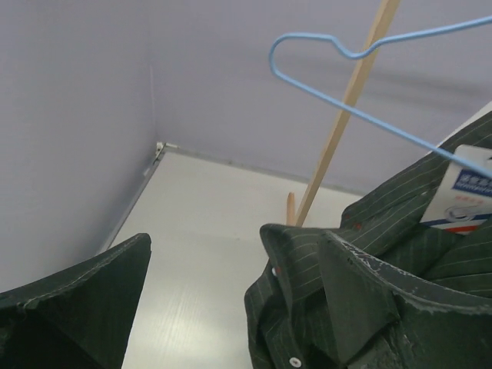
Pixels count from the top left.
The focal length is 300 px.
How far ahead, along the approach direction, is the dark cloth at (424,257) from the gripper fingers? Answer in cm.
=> ~4.0 centimeters
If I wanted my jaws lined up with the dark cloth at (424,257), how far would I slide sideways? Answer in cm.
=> Right 15.4 centimeters
